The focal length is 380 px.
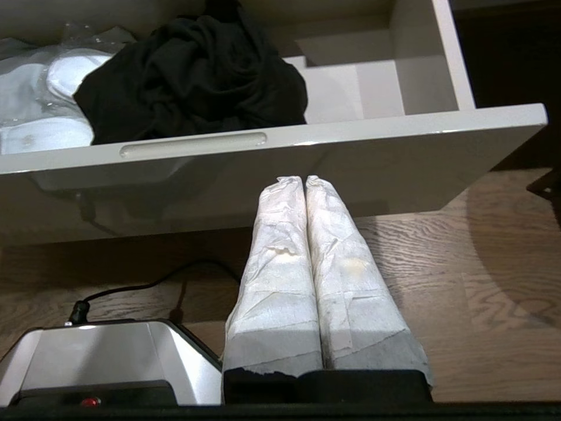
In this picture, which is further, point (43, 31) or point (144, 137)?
point (43, 31)

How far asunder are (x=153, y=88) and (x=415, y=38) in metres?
0.32

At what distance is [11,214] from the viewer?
1.315 feet

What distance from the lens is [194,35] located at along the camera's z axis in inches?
16.44

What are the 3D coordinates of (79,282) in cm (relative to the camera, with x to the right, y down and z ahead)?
(-47.7, 17.0, 87.5)

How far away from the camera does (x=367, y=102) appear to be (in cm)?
53.7

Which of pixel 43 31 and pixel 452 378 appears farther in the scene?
pixel 452 378

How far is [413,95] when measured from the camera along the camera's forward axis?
1.602 feet

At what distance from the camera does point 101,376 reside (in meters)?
0.58

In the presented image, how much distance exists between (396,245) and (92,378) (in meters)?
0.65

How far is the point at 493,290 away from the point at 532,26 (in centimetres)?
71.3

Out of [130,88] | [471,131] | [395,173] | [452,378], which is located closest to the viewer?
[471,131]

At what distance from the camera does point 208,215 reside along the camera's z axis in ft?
1.48

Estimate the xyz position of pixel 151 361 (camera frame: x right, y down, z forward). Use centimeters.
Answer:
(-20.3, 23.7, 58.1)

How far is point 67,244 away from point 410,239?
2.682 feet

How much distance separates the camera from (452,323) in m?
0.81

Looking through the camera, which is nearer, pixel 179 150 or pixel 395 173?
pixel 179 150

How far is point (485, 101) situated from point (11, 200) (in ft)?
3.33

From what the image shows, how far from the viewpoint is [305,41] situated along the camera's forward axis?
57.1 centimetres

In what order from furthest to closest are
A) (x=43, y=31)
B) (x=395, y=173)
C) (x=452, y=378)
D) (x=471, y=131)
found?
(x=452, y=378) > (x=43, y=31) > (x=395, y=173) > (x=471, y=131)

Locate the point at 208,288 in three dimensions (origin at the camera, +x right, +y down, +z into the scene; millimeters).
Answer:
(-164, 179, 858)

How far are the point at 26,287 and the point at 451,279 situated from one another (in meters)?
0.99

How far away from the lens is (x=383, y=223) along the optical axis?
34.51 inches
